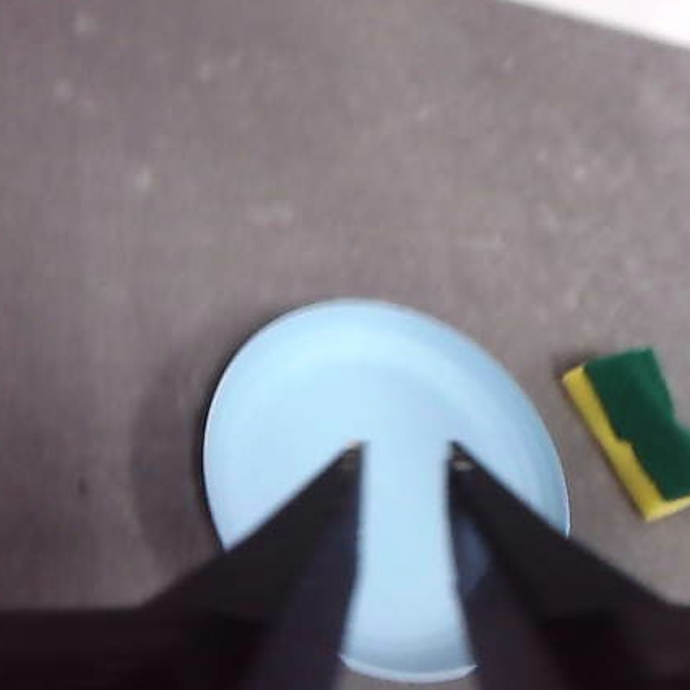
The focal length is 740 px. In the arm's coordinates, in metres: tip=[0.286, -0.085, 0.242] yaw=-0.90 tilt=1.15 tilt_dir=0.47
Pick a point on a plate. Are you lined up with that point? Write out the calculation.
Plate: pixel (362, 383)
Going straight down, the gripper lands: below the picture
Offset right in the picture ≈ 0.066 m
Offset up in the picture ≈ 0.193 m
Picture right, in the arm's axes = (cos(yaw), sin(yaw)) = (cos(-0.90), sin(-0.90)) = (0.622, -0.783)
Picture up, in the arm's axes = (-sin(yaw), cos(yaw)) = (0.783, 0.622)
Move = offset right × picture right + offset up × picture up = 0.066 × (0.622, -0.783) + 0.193 × (0.783, 0.622) = (0.192, 0.068) m
Goal = tip + move = (0.286, -0.085) + (0.192, 0.068) = (0.478, -0.017) m
Distance to move = √(0.192² + 0.068²) = 0.204 m
Lined up (within 0.02 m)? 0.204 ≥ 0.02, so no
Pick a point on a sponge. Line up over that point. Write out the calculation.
Sponge: pixel (653, 435)
Going straight down, the gripper lands: below the picture
Offset right in the picture ≈ 0.262 m
Offset up in the picture ≈ 0.200 m
Picture right, in the arm's axes = (cos(yaw), sin(yaw)) = (cos(-0.90), sin(-0.90)) = (0.622, -0.783)
Picture up, in the arm's axes = (-sin(yaw), cos(yaw)) = (0.783, 0.622)
Move = offset right × picture right + offset up × picture up = 0.262 × (0.622, -0.783) + 0.200 × (0.783, 0.622) = (0.320, -0.081) m
Goal = tip + move = (0.286, -0.085) + (0.320, -0.081) = (0.606, -0.166) m
Distance to move = √(0.320² + (-0.081)²) = 0.330 m
Lined up before moving (within 0.02 m)? 0.330 ≥ 0.02, so no
